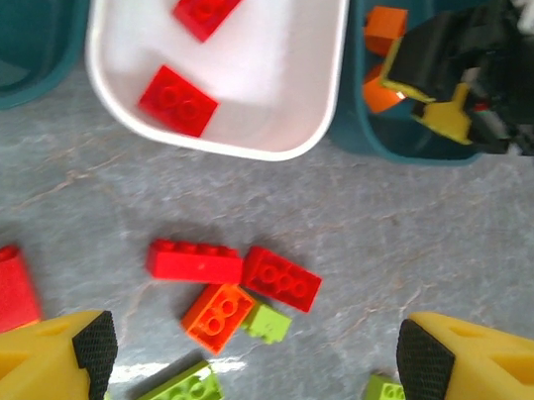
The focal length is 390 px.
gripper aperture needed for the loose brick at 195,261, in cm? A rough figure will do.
Roughly 3 centimeters.

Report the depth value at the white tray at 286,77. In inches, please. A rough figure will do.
Around 13 inches.

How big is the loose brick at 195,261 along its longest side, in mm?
That's around 67 millimeters.

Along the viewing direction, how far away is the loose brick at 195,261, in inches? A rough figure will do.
Around 11 inches.

